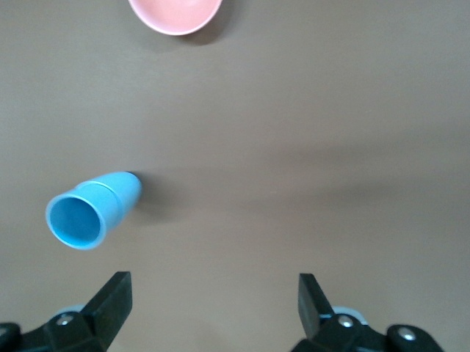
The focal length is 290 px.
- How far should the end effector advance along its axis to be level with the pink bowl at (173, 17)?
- For the fingertips to be even with the pink bowl at (173, 17), the arm must advance 29 centimetres.
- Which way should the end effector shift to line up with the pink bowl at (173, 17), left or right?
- Relative to my fingers, the pink bowl at (173, 17) is on my left.
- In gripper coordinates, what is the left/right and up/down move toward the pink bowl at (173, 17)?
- To center the pink bowl at (173, 17) on the tool axis, the gripper moves 8 centimetres left and 26 centimetres up.
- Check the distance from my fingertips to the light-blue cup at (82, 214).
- From the end effector fingertips to the light-blue cup at (82, 214) it is 34 centimetres.
